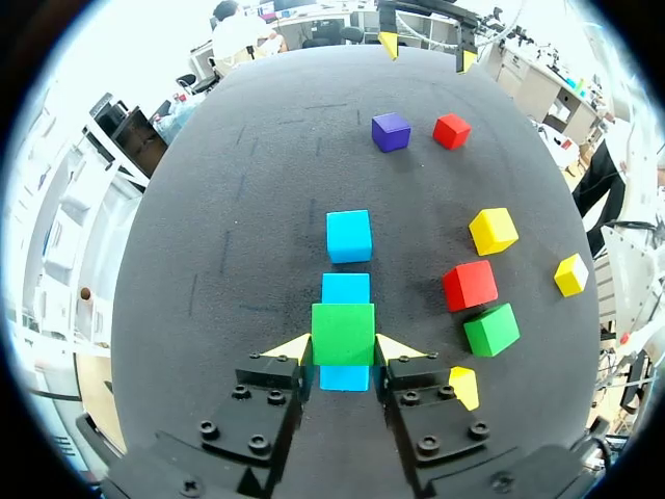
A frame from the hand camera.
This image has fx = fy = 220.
is the surface at <232, 103> nearer to camera compared to the surface at <232, 320>
(yes/no)
No
What is the distance between the camera and the surface at <507, 169> (cm)? Just the number.
20.2
Depth reading at the surface at <301, 437> (cm)? Just the number.
13.0
